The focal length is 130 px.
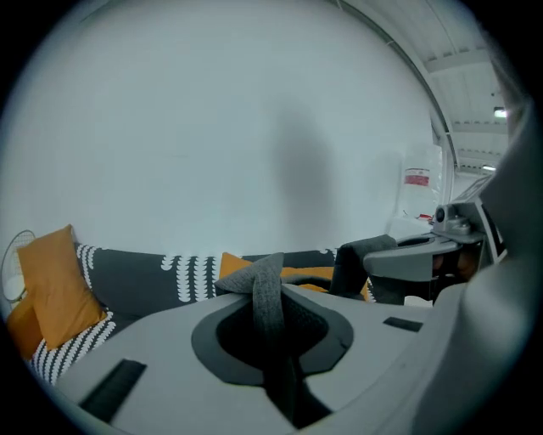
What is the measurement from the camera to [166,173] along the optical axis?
35.6 centimetres

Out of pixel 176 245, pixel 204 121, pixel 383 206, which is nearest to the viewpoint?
pixel 204 121

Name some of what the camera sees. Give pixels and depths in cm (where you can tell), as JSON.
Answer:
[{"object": "white wall", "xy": [254, 127], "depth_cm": 39.5}, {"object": "charcoal backpack strap", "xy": [268, 297], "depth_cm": 7.7}, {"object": "black sofa", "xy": [140, 276]}]

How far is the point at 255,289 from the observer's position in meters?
0.082

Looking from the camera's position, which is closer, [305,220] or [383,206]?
[305,220]

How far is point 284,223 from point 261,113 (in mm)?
427

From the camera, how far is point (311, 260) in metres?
0.538

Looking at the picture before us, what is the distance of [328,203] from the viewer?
0.544m

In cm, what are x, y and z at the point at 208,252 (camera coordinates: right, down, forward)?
(-25.2, 13.9, 46.5)

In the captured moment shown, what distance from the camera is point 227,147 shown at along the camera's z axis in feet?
1.282

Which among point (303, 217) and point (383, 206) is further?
point (383, 206)

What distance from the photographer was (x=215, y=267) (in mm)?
435

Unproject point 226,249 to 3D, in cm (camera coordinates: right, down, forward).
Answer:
(-17.9, 12.6, 48.0)

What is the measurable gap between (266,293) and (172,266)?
0.507 m

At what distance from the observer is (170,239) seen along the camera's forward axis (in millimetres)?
413

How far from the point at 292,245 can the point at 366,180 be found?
0.515 metres

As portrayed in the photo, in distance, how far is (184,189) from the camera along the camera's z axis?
15.26 inches

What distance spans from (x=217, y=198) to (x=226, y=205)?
0.125 ft
